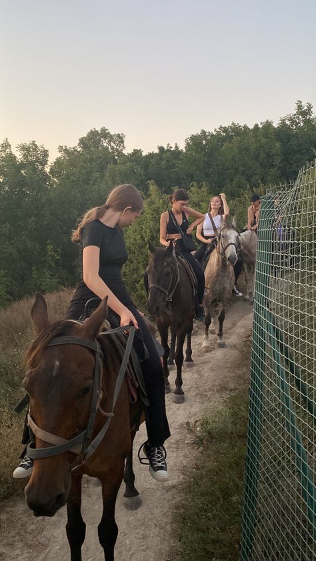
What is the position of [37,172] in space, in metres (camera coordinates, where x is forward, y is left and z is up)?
(23.14, 7.94, 7.11)

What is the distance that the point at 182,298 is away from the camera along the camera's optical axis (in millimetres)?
6316

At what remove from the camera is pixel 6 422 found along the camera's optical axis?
5.04 m

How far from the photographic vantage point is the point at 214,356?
764cm

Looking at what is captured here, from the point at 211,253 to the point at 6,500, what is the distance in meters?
6.47

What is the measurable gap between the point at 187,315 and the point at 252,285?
245 inches

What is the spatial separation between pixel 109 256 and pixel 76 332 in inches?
43.1

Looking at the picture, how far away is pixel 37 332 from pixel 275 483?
2918 millimetres

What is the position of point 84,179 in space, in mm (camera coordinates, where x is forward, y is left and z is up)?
(33906, 7126, 9770)

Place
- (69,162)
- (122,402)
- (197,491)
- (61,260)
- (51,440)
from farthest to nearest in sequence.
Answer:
(69,162) > (61,260) > (197,491) > (122,402) > (51,440)

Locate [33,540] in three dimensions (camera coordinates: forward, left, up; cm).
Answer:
(348, 124, -259)

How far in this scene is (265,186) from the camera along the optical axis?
71.1 ft

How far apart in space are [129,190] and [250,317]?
7.46 m

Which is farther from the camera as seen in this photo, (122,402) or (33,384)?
(122,402)

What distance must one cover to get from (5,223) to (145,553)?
68.4ft

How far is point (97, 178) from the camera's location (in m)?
33.2

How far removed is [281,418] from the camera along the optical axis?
2.65 meters

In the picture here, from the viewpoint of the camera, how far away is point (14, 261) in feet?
66.7

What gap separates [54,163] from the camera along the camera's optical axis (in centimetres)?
2822

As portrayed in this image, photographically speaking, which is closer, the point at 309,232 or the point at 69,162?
the point at 309,232

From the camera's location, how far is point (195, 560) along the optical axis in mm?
3023

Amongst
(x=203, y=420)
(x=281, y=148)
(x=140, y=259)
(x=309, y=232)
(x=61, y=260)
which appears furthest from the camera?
(x=281, y=148)

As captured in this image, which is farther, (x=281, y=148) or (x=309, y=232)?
(x=281, y=148)
